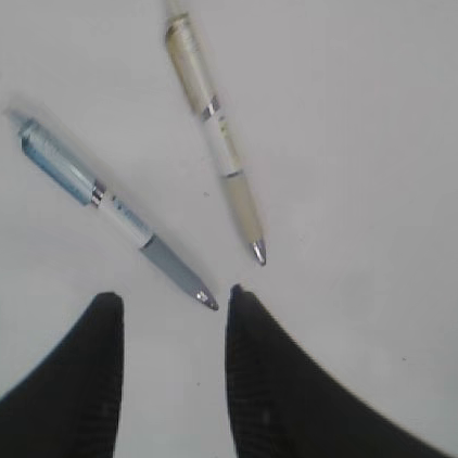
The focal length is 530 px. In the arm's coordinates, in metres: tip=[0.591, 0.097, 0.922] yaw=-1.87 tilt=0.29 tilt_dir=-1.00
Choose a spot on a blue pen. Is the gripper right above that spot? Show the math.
Blue pen: pixel (112, 210)
Where the gripper would land: (115, 208)
Error right in the image ≈ -0.002 m
Error up in the image ≈ -0.001 m
Image right, in the arm's axes = (cos(yaw), sin(yaw)) = (cos(-1.87), sin(-1.87)) = (-0.295, -0.956)
Image up, in the arm's axes = (-sin(yaw), cos(yaw)) = (0.956, -0.295)
Move = error right × image right + error up × image up = -0.002 × (-0.295, -0.956) + (-0.001) × (0.956, -0.295) = (0.000, 0.002) m
Target = tip + move = (0.591, 0.097) + (0.000, 0.002) = (0.591, 0.099) m
Length of the move = √(0.000² + 0.002²) = 0.002 m
Lined up (within 0.02 m)? 0.002 < 0.02, so yes
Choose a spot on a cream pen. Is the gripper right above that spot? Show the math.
Cream pen: pixel (213, 128)
Where the gripper would land: (115, 208)
Error right in the image ≈ 0.050 m
Error up in the image ≈ 0.041 m
Image right, in the arm's axes = (cos(yaw), sin(yaw)) = (cos(-1.87), sin(-1.87)) = (-0.295, -0.956)
Image up, in the arm's axes = (-sin(yaw), cos(yaw)) = (0.956, -0.295)
Move = error right × image right + error up × image up = 0.050 × (-0.295, -0.956) + 0.041 × (0.956, -0.295) = (0.024, -0.060) m
Target = tip + move = (0.591, 0.097) + (0.024, -0.060) = (0.615, 0.037) m
Length of the move = √(0.024² + (-0.060)²) = 0.065 m
Lined up (within 0.02 m)? 0.065 ≥ 0.02, so no
